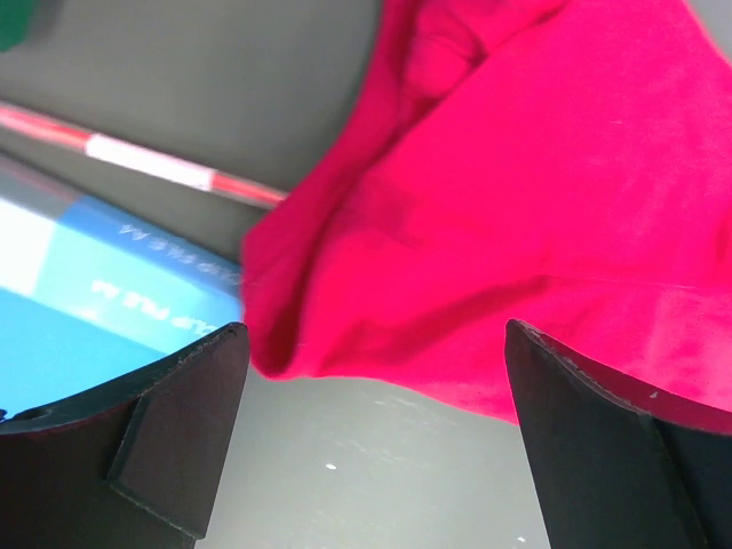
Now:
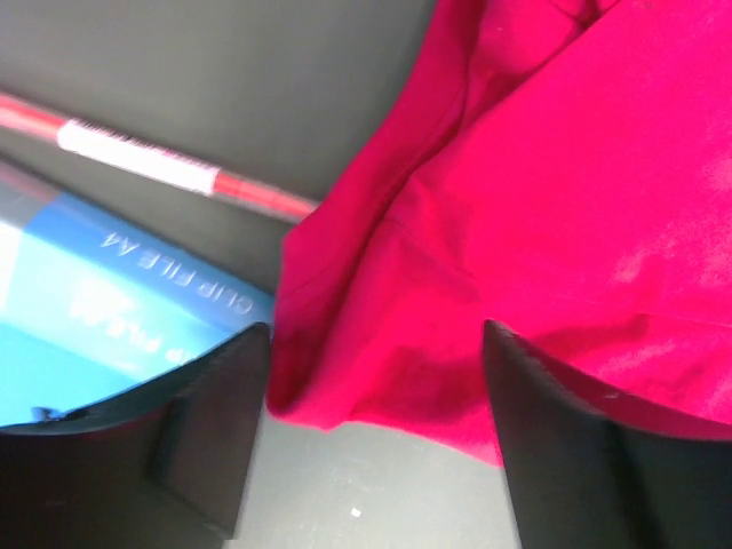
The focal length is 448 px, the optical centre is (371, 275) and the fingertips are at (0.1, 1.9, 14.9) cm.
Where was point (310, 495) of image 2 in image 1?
[290, 450]
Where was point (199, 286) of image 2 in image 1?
[200, 264]
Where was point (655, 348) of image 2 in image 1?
[554, 300]
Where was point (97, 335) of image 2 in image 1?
[115, 307]
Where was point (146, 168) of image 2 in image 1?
[155, 171]
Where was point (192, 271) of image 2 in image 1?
[193, 254]
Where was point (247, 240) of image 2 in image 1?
[235, 226]
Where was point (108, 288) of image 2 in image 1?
[124, 267]
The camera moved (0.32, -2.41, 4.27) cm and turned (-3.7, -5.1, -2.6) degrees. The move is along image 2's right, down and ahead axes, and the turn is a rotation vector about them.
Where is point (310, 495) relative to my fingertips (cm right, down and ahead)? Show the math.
In image 1: (290, 450)
Lens distortion: small
Without the rotation = (290, 450) rotated by (3.7, 5.1, 2.6) degrees = (325, 413)
Parallax in y = 413 - 495 = -82 px
Pixels from centre = 413 - 275 = 138 px
Depth = (focal length * move down - pixels from centre * move ahead) / parallax = (448 * (-2.41) - 138 * 4.27) / (-82) = (-1079.68 - 589.26) / (-82) = -1668.94 / (-82) = 20.4 cm
Right of the camera = (x - centre x) * depth / focal length = (310 - 371) * 20.4 / 448 = -2.8 cm
Down from the camera = (y - centre y) * depth / focal length = (495 - 275) * 20.4 / 448 = 10.0 cm
Offset = (right, down, depth) - fingertips = (-2.8, 10.0, 20.4) - (0.1, 1.9, 14.9) = (-2.9, 8.1, 5.5) cm
Between the fingers? no
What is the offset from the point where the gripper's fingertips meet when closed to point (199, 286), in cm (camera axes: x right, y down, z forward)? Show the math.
In image 1: (200, 264)
Lens distortion: small
Without the rotation = (200, 264) rotated by (3.7, 5.1, 2.6) degrees = (245, 229)
Parallax in y = 229 - 286 = -57 px
Pixels from centre = 229 - 275 = -46 px
Depth = (focal length * move down - pixels from centre * move ahead) / parallax = (448 * (-2.41) - (-46) * 4.27) / (-57) = (-1079.68 - (-196.42)) / (-57) = -883.26 / (-57) = 15.5 cm
Right of the camera = (x - centre x) * depth / focal length = (199 - 371) * 15.5 / 448 = -6.0 cm
Down from the camera = (y - centre y) * depth / focal length = (286 - 275) * 15.5 / 448 = 0.4 cm
Offset = (right, down, depth) - fingertips = (-6.0, 0.4, 15.5) - (0.1, 1.9, 14.9) = (-6.1, -1.5, 0.6) cm
Between the fingers? no
